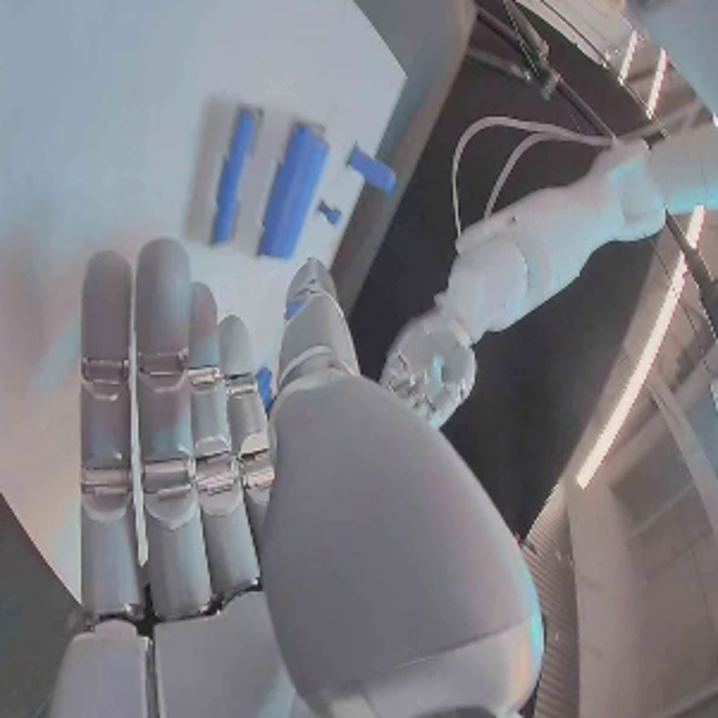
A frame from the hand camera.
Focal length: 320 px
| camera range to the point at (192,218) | 5.2 inches |
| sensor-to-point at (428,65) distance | 14.8 inches |
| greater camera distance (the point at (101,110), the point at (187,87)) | the point at (187,87) |
